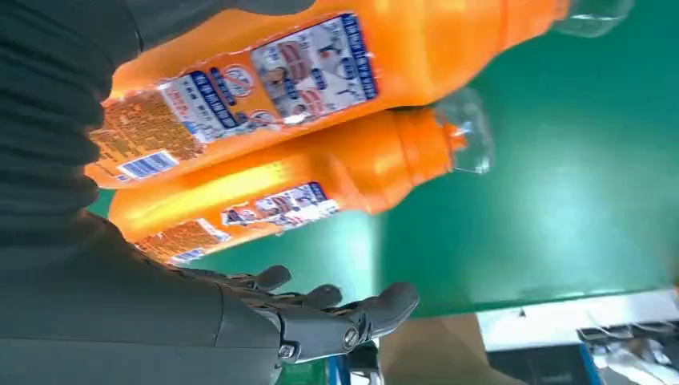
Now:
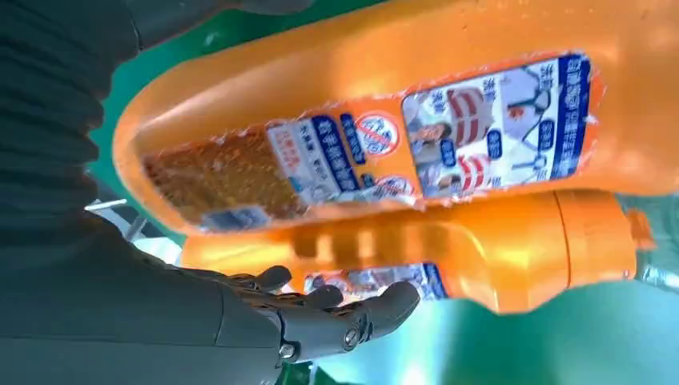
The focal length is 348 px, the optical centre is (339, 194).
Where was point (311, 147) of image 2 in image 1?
[194, 96]
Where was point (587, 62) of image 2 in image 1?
[356, 17]
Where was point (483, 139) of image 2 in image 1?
[310, 76]
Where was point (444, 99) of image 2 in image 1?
[277, 50]
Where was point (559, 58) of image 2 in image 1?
[340, 16]
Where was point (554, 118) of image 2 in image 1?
[350, 56]
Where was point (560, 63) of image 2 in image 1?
[342, 20]
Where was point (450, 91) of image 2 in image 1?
[279, 45]
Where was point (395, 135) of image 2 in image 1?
[251, 79]
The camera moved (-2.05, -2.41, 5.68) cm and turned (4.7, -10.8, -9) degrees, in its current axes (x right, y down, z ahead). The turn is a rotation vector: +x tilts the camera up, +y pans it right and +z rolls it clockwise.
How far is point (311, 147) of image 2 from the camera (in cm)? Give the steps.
In image 1: (194, 96)
Lens distortion: small
With the camera's turn undone = (194, 96) rotated by (-4.7, 10.8, 9) degrees = (281, 116)
Parallax in y = 116 − 147 = -31 px
Pixels from centre = 116 − 194 = -78 px
Depth = (focal length × move down − pixels from centre × move ahead) / parallax = (348 × (-2.41) − (-78) × 5.68) / (-31) = (-838.68 − (-443.04)) / (-31) = -395.64 / (-31) = 12.8 cm
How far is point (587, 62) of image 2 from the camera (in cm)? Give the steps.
In image 1: (356, 17)
Lens distortion: small
With the camera's turn undone = (356, 17) rotated by (-4.7, 10.8, 9) degrees = (447, 56)
Parallax in x = 447 − 587 = -140 px
Pixels from centre = 447 − 339 = 108 px
Depth = (focal length × move right − pixels from centre × move ahead) / parallax = (348 × (-2.05) − 108 × 5.68) / (-140) = (-713.4 − 613.44) / (-140) = -1326.84 / (-140) = 9.5 cm
